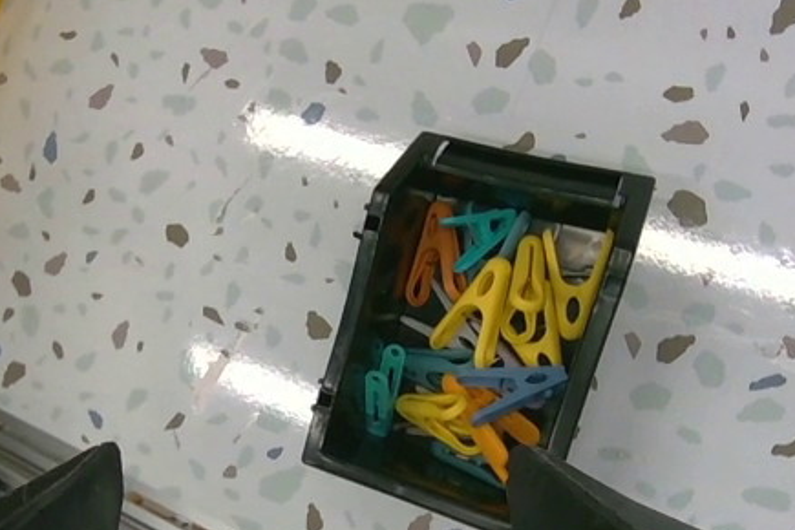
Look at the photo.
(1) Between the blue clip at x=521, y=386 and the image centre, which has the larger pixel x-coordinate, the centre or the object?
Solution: the object
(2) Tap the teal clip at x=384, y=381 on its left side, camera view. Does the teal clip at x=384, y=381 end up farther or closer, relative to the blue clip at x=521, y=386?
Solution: closer
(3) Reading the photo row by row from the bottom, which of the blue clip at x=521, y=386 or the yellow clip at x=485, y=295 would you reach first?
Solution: the blue clip
